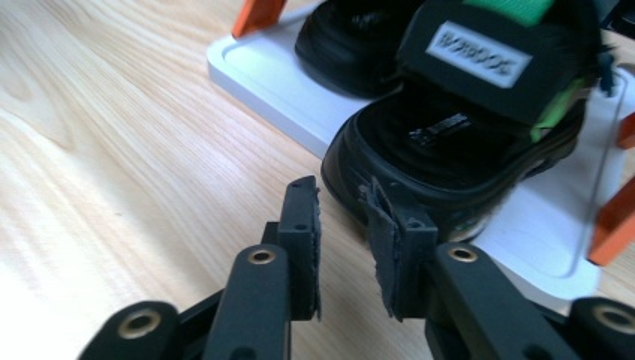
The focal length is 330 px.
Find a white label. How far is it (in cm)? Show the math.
Position in the image: (488, 59)
Opposite edges: (434, 35), (521, 74)
Size in pixels = √((521 - 434)² + (74 - 35)²) = 95 px
Actual size ≈ 2.8 cm
Distance from the camera = focal length · actual size / size in pixels = 330 · 2.8 / 95 = 9.7 cm
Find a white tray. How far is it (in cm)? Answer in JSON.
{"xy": [536, 236], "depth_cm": 15.3}
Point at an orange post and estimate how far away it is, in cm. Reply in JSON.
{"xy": [262, 18], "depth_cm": 22.5}
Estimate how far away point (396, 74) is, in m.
0.204
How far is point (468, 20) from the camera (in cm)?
9.9
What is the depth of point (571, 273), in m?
0.141
